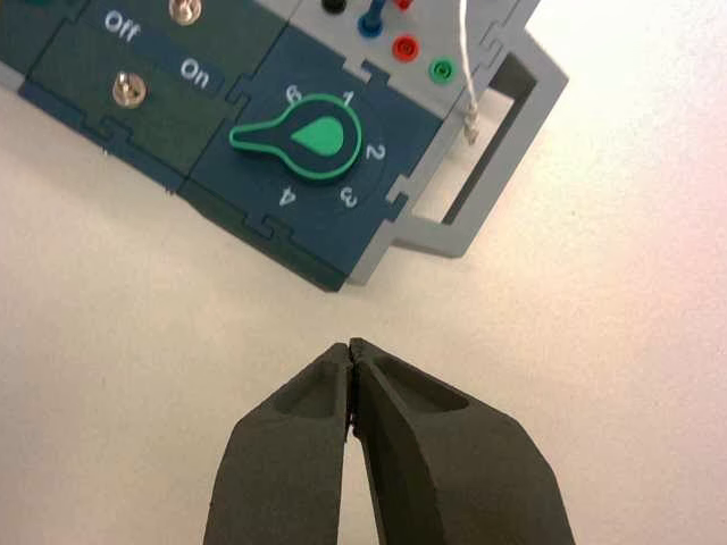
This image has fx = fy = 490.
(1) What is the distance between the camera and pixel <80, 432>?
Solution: 11.8 inches
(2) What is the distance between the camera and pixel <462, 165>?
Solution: 13.1 inches
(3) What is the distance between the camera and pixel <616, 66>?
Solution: 13.8 inches
